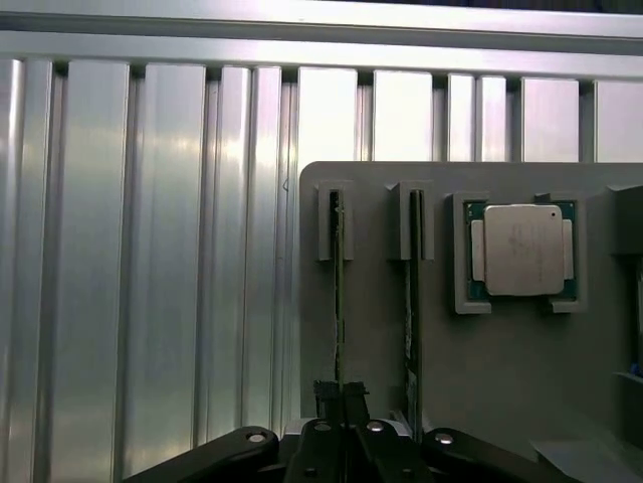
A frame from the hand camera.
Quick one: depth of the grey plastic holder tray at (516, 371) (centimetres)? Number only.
19.7
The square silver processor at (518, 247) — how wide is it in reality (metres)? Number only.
0.044
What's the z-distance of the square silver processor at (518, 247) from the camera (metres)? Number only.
0.185
